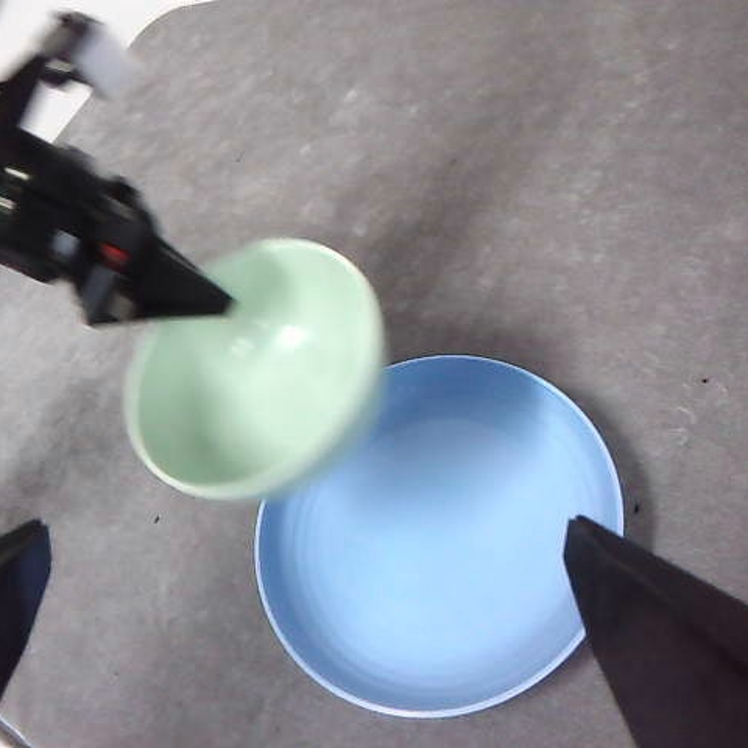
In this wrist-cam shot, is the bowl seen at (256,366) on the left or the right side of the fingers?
left
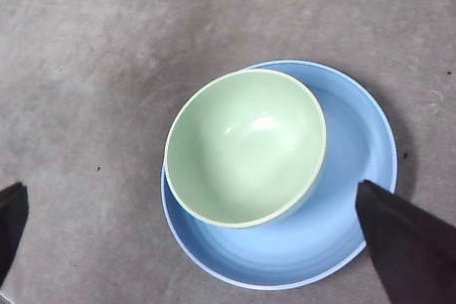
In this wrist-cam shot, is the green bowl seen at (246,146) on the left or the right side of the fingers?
right
